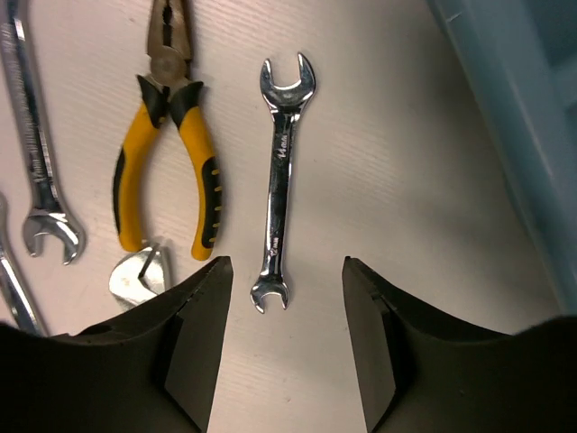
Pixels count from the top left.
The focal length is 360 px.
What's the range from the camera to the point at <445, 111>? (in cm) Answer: ~19.0 centimeters
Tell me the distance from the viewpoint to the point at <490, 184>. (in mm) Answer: ~201 millimeters
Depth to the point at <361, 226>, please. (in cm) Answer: ~20.9 centimeters
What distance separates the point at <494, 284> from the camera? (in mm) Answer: ~219 millimeters
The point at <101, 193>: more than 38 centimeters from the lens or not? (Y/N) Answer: N
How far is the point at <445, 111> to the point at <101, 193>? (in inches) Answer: ~7.8 inches
